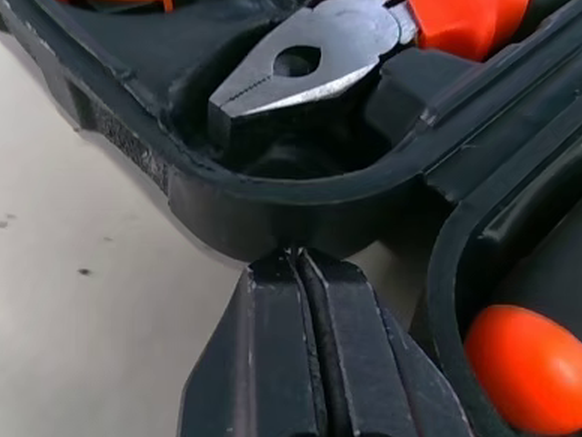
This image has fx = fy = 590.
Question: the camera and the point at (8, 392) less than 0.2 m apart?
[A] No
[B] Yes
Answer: B

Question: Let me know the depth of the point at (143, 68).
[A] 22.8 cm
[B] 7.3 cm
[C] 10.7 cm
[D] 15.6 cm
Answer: C

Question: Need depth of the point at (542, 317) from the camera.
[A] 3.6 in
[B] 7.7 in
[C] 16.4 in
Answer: A

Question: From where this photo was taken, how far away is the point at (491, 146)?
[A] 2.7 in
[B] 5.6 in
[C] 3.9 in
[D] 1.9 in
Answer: C

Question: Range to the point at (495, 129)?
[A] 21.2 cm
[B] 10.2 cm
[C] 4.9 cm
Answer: B

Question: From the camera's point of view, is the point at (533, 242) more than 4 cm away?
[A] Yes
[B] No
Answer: A

